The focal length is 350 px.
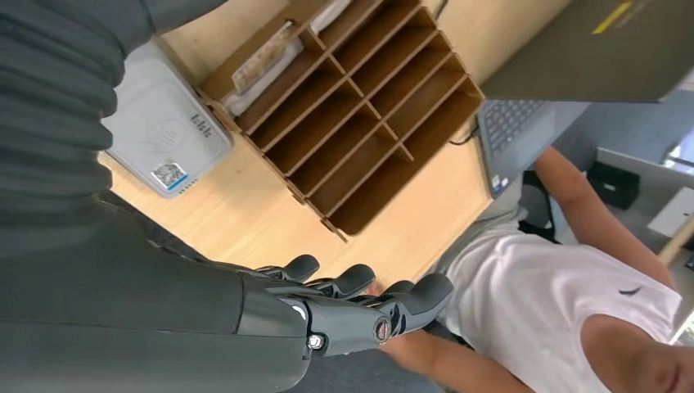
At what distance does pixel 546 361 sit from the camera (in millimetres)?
654

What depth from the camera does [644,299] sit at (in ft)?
2.14

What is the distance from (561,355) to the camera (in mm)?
646

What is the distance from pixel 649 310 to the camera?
2.107ft

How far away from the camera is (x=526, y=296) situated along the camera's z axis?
0.73 meters

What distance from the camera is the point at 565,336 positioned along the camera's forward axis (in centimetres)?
65.5

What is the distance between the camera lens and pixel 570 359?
0.64m

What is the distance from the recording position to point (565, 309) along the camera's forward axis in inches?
26.65

